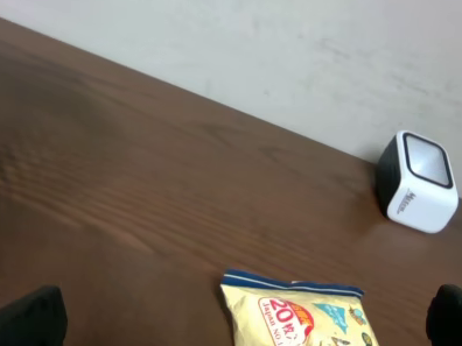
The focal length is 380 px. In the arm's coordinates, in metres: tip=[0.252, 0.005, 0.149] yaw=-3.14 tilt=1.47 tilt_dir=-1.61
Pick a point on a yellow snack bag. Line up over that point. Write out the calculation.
Yellow snack bag: pixel (305, 341)
Where the gripper would land: below the picture
Offset right in the picture ≈ 0.095 m
Offset up in the picture ≈ 0.091 m
Picture right, in the arm's axes = (cos(yaw), sin(yaw)) = (cos(-3.14), sin(-3.14)) = (-1.000, -0.002)
Picture up, in the arm's axes = (-sin(yaw), cos(yaw)) = (0.002, -1.000)
Move = offset right · picture right + offset up · picture up = 0.095 · (-1.000, -0.002) + 0.091 · (0.002, -1.000) = (-0.095, -0.091) m
New position = tip + move = (0.252, 0.005) + (-0.095, -0.091) = (0.157, -0.086) m
Distance to move = √((-0.095)² + (-0.091)²) = 0.132 m
Lined up to begin with (within 0.02 m)? 0.132 ≥ 0.02, so no
